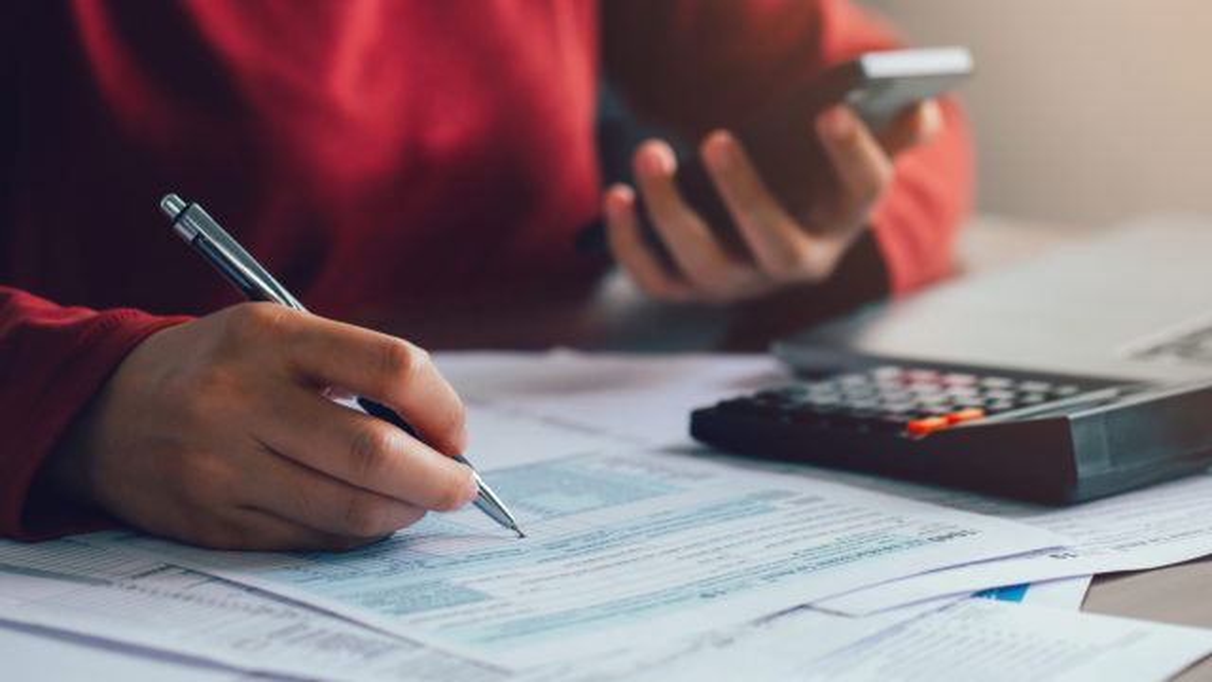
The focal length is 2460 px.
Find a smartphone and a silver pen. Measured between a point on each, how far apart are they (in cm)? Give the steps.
Smartphone: at (800, 143), depth ≈ 88.5 cm
Silver pen: at (277, 292), depth ≈ 61.5 cm
Gap in the image plane ≈ 16.3 cm
Depth gap = 88.5 - 61.5 = 27.0 cm
Straight-line distance = √(gap in the image plane² + depth gap²) = √(16.3² + 27.0²) = 31.5 cm
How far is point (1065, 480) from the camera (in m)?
0.625
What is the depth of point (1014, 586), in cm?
56.5
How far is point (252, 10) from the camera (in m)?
0.922
